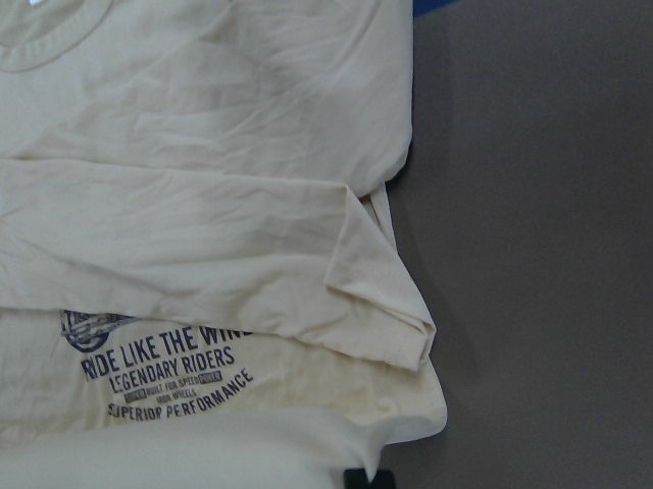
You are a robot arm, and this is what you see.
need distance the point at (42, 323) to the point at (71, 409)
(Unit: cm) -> 7.1
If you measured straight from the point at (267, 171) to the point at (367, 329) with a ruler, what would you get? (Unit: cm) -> 11.9
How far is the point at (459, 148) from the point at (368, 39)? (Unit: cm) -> 8.4
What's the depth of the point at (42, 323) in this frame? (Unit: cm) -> 37.1
